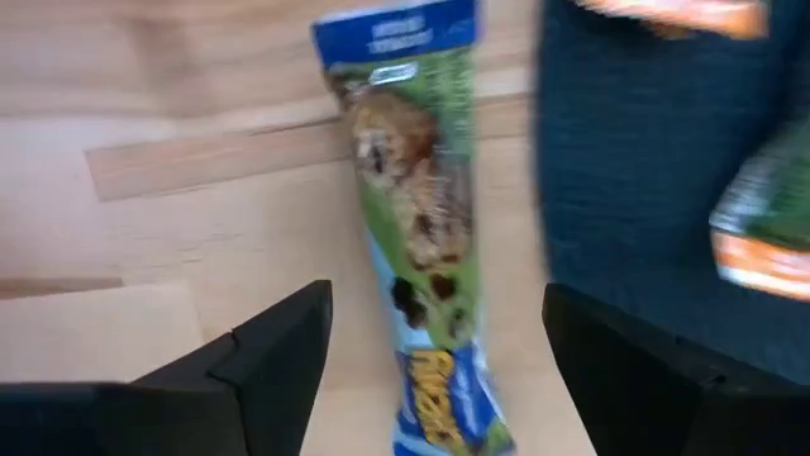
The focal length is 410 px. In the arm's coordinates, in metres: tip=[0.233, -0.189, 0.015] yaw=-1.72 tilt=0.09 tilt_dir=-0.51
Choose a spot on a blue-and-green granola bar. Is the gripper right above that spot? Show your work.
Blue-and-green granola bar: at (415, 241)
Spot straight below the gripper: (441, 287)
Gap right in the picture ≈ -0.007 m
Gap up in the picture ≈ 0.014 m
Picture right, in the arm's axes = (cos(yaw), sin(yaw)) = (cos(-1.72), sin(-1.72)) = (-0.149, -0.989)
Picture up, in the arm's axes = (-sin(yaw), cos(yaw)) = (0.989, -0.149)
Move = gap right × picture right + gap up × picture up = -0.007 × (-0.149, -0.989) + 0.014 × (0.989, -0.149) = (0.015, 0.005) m
Goal = tip + move = (0.233, -0.189) + (0.015, 0.005) = (0.248, -0.184) m
Length of the move = √(0.015² + 0.005²) = 0.016 m
Lined up (within 0.02 m)? 0.016 < 0.02, so yes
